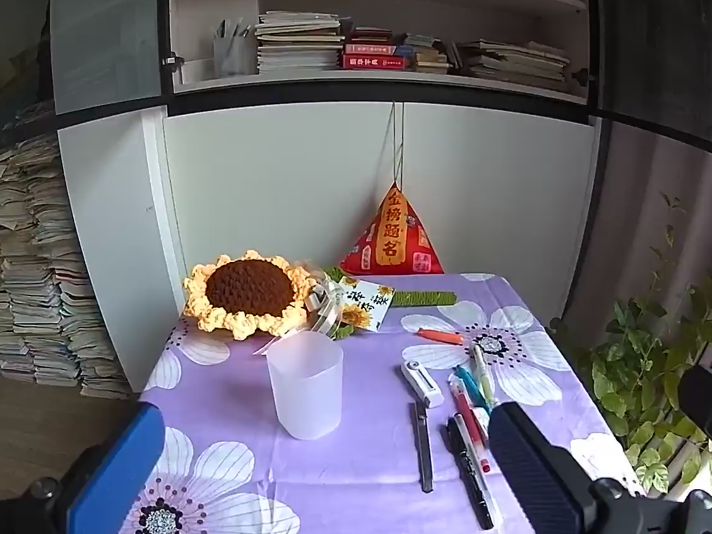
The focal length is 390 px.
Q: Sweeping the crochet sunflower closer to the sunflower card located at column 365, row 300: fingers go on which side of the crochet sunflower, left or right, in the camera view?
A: Left.
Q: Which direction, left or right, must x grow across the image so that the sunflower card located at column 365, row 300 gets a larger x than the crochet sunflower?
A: Right.
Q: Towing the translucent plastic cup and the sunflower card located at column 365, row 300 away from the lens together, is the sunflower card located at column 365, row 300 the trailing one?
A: No.
